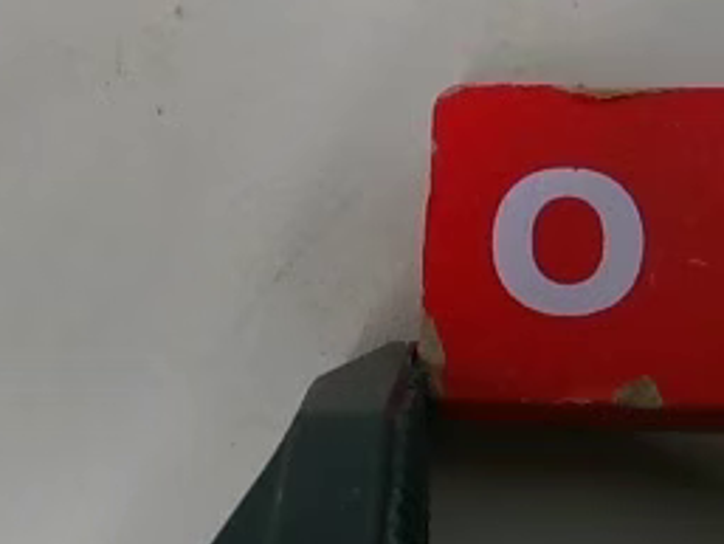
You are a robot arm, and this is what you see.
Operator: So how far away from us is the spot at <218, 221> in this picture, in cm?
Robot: 11.2 centimetres
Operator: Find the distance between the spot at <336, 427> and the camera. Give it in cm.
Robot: 7.8 centimetres
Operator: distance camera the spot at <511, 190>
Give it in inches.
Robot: 3.7 inches
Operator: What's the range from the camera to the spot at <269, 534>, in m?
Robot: 0.070 metres
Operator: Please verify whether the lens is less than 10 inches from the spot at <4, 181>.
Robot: yes
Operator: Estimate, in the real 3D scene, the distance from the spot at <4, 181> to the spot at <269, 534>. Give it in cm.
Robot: 6.1 centimetres
